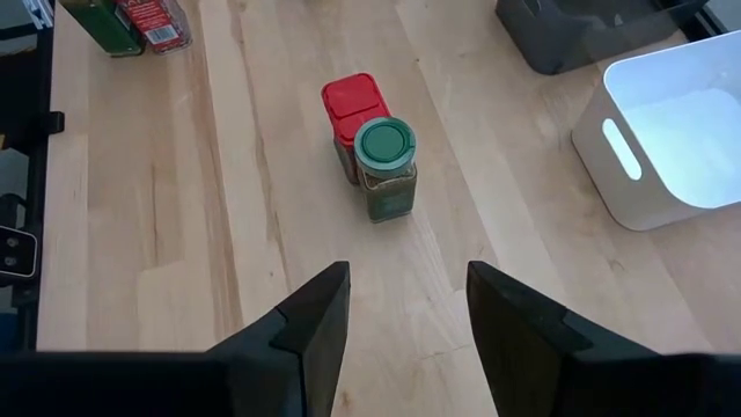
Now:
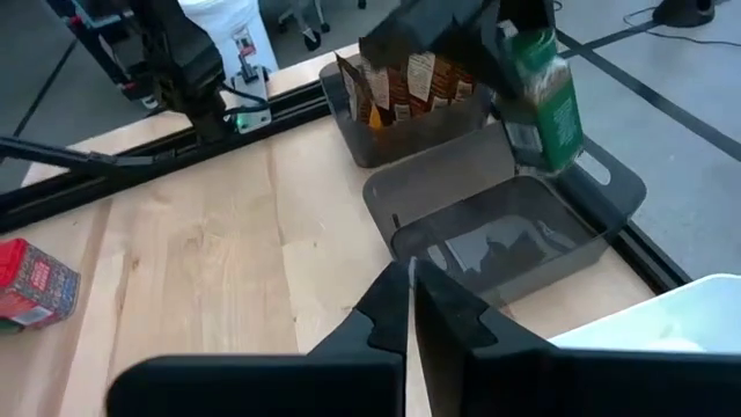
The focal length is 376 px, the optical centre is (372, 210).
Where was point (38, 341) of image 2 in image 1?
[165, 62]
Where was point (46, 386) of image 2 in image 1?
[191, 96]
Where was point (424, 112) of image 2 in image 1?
out of view
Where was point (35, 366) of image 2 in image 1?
[171, 81]
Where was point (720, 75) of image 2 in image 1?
out of view
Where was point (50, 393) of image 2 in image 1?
[197, 101]
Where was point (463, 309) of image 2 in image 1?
on the gripper
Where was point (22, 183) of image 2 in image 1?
out of view
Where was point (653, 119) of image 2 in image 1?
out of view
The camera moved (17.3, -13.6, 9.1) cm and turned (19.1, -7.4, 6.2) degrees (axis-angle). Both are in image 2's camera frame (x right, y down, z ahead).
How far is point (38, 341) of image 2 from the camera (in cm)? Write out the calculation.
Match in image 1: (165, 62)
Lens distortion: small
With the camera's turn undone = (165, 62) rotated by (-19.1, 7.4, -6.2) degrees = (228, 216)
Parallax in x = 228 - 38 = 190 px
Pixels from centre = 228 - 372 = -144 px
Depth = (focal length * move right - pixels from centre * move ahead) / parallax = (376 * 17.3 - (-144) * 9.1) / 190 = (6504.8 - (-1310.4)) / 190 = 7815.2 / 190 = 41.1 cm
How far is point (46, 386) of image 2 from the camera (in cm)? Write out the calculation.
Match in image 1: (191, 96)
Lens distortion: small
With the camera's turn undone = (191, 96) rotated by (-19.1, 7.4, -6.2) degrees = (249, 243)
Parallax in x = 249 - 46 = 203 px
Pixels from centre = 249 - 372 = -123 px
Depth = (focal length * move right - pixels from centre * move ahead) / parallax = (376 * 17.3 - (-123) * 9.1) / 203 = (6504.8 - (-1119.3)) / 203 = 7624.1 / 203 = 37.6 cm
